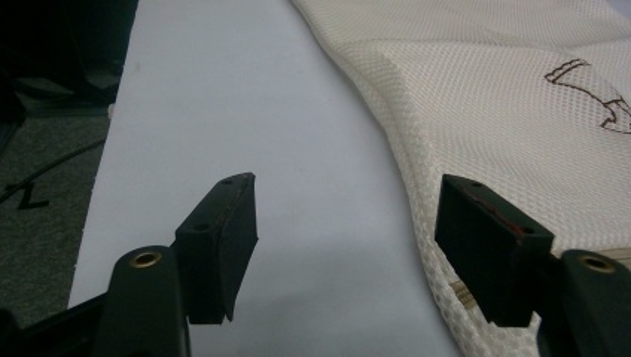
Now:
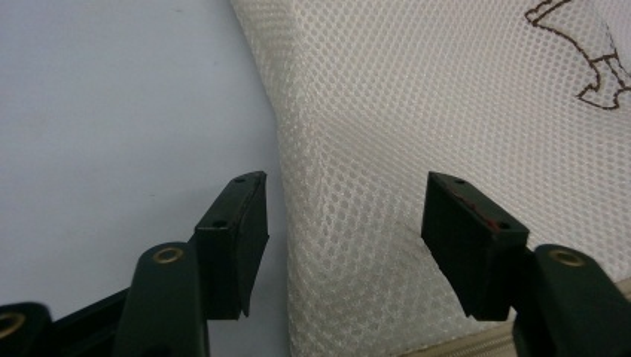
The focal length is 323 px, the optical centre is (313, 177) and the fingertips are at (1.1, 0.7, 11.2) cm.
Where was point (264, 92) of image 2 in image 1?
[371, 118]
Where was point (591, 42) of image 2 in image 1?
[600, 91]
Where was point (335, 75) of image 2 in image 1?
[428, 106]
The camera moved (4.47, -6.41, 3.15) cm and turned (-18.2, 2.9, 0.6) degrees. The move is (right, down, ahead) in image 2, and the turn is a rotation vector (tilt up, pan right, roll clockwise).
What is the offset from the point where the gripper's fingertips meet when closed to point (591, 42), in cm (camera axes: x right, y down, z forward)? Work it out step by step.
Match in image 1: (600, 91)
Lens distortion: small
Corrected for the turn = (600, 91) rotated by (18.2, -2.9, -0.6) degrees = (610, -30)
Parallax in y = -30 - 42 = -72 px
Pixels from centre = -30 - 177 = -207 px
Depth = (focal length * move down - pixels from centre * move ahead) / parallax = (323 * (-6.41) - (-207) * 3.15) / (-72) = (-2070.43 - (-652.05)) / (-72) = -1418.38 / (-72) = 19.7 cm
Right of the camera ≈ 17.1 cm
Down from the camera ≈ -8.4 cm
Offset = (right, down, depth) - fingertips = (17.1, -8.4, 19.7) - (1.1, 0.7, 11.2) = (16.0, -9.1, 8.5) cm
Would closing now pinch that exact spot? no
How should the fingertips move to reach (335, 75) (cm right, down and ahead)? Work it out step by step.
Match in image 1: (428, 106)
Lens distortion: small
Corrected for the turn = (428, 106) rotated by (18.2, -2.9, -0.6) degrees = (422, -13)
Parallax in y = -13 - 75 = -88 px
Pixels from centre = -13 - 177 = -190 px
Depth = (focal length * move down - pixels from centre * move ahead) / parallax = (323 * (-6.41) - (-190) * 3.15) / (-88) = (-2070.43 - (-598.5)) / (-88) = -1471.93 / (-88) = 16.7 cm
Right of the camera = (x - centre x) * depth / focal length = (335 - 313) * 16.7 / 323 = 1.1 cm
Down from the camera = (y - centre y) * depth / focal length = (75 - 177) * 16.7 / 323 = -5.3 cm
Offset = (right, down, depth) - fingertips = (1.1, -5.3, 16.7) - (1.1, 0.7, 11.2) = (0.0, -6.0, 5.5) cm
Would closing now pinch that exact spot? no
